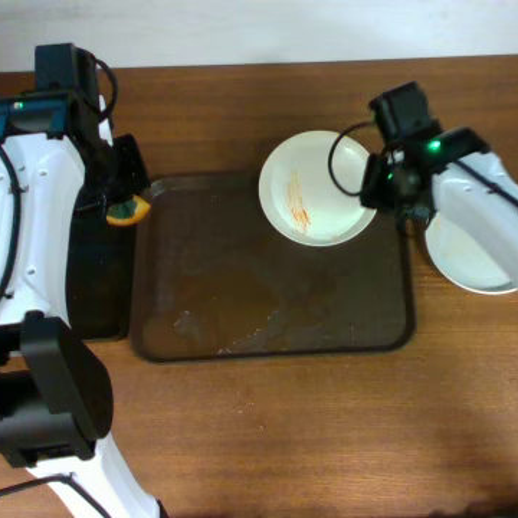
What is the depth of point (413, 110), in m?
0.709
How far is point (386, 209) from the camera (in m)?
0.836
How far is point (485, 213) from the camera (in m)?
0.587
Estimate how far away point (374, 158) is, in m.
0.827
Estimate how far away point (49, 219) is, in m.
0.518
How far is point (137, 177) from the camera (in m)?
0.752
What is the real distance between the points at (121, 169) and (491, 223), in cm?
42.2
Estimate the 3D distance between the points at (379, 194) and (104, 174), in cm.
32.6
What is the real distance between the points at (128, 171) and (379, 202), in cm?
30.2
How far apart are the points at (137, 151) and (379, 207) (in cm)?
30.1
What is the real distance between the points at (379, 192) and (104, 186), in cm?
32.6
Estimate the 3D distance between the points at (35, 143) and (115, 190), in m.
0.200
